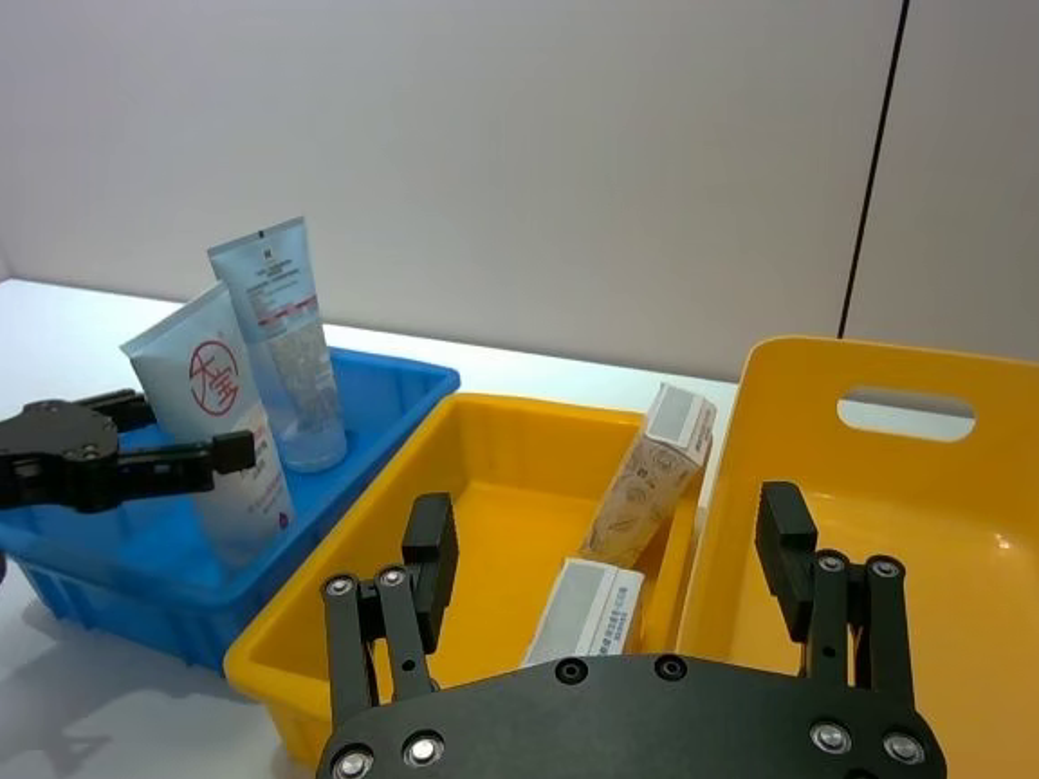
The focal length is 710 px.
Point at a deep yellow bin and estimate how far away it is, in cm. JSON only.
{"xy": [1018, 523], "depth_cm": 43.2}
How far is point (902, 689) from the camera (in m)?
0.14
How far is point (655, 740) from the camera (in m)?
0.11
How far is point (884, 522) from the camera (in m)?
0.46
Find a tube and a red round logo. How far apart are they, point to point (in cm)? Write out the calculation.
Tube: at (264, 265), depth ~ 40.9 cm
Red round logo: at (211, 361), depth ~ 34.3 cm
Gap in the image plane ~ 6.2 cm
Depth gap = 40.9 - 34.3 = 6.6 cm
Total distance = sqrt(gap in the image plane**2 + depth gap**2) = sqrt(6.2**2 + 6.6**2) = 9.1 cm
